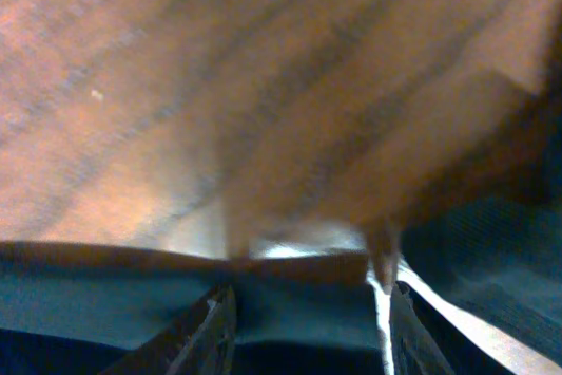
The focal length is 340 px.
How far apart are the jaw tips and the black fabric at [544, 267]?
5.7 cm
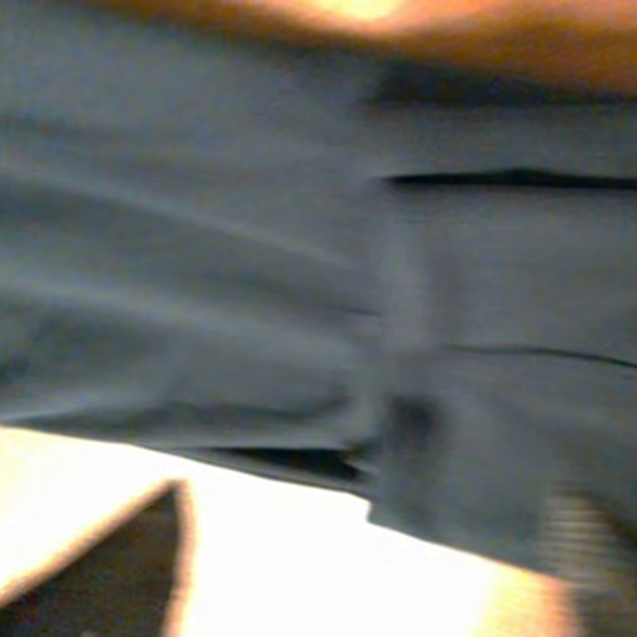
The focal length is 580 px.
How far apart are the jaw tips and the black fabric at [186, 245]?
11.9 cm
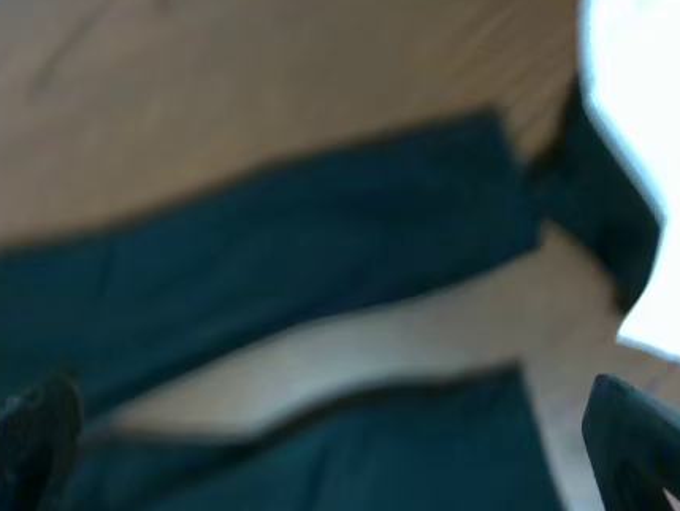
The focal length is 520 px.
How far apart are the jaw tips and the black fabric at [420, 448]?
32.5 cm
